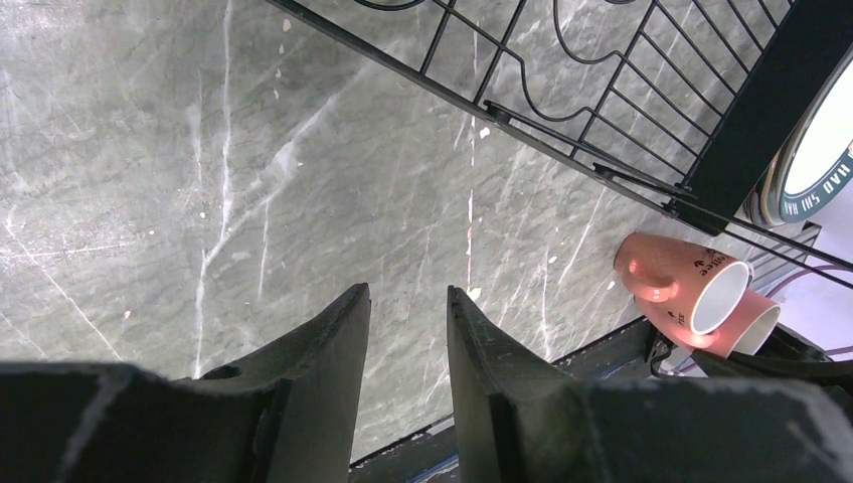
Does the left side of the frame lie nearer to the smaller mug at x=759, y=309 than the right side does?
No

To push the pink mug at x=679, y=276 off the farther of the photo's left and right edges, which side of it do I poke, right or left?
Right

